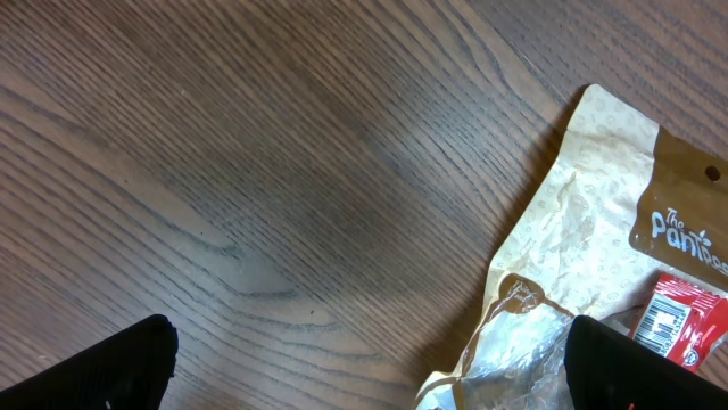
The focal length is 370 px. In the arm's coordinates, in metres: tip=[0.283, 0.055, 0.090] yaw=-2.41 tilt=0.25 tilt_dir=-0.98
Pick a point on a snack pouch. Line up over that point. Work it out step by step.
Snack pouch: at (622, 221)
Spot straight below the gripper: (355, 231)
Gap right in the picture ≈ 0.121 m
Gap up in the picture ≈ 0.012 m
Picture right, in the arm's axes = (cos(yaw), sin(yaw)) = (cos(-2.41), sin(-2.41)) = (-0.744, -0.668)
Picture up, in the arm's axes = (-sin(yaw), cos(yaw)) = (0.668, -0.744)
Move = gap right × picture right + gap up × picture up = 0.121 × (-0.744, -0.668) + 0.012 × (0.668, -0.744) = (-0.082, -0.090) m
Goal = tip + move = (0.283, 0.055) + (-0.082, -0.090) = (0.201, -0.035) m
Distance to move = √((-0.082)² + (-0.090)²) = 0.122 m
Lined up before moving (within 0.02 m)? 0.122 ≥ 0.02, so no
